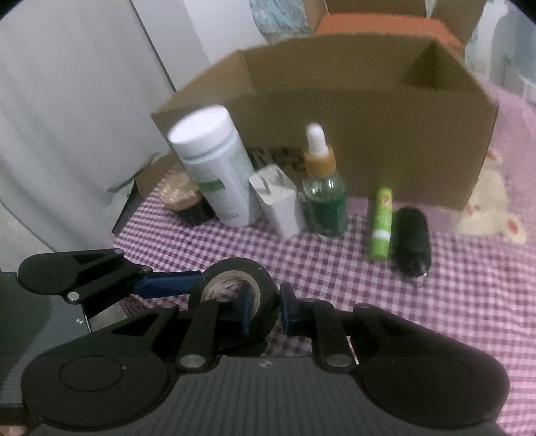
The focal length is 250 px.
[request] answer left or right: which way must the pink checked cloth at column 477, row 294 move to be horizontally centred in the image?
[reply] left
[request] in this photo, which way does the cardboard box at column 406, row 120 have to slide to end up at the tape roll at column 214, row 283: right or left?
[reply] left
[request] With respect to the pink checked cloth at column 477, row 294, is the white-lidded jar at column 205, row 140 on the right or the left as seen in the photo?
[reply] left
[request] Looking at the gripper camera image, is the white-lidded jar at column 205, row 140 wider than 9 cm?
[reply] nope
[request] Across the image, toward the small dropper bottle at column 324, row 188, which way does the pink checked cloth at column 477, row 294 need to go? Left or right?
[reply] left
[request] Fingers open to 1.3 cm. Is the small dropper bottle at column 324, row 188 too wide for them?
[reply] yep
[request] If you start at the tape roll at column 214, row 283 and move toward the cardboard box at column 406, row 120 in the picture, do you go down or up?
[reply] up
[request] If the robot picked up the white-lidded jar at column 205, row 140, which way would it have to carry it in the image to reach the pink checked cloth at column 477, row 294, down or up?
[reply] down
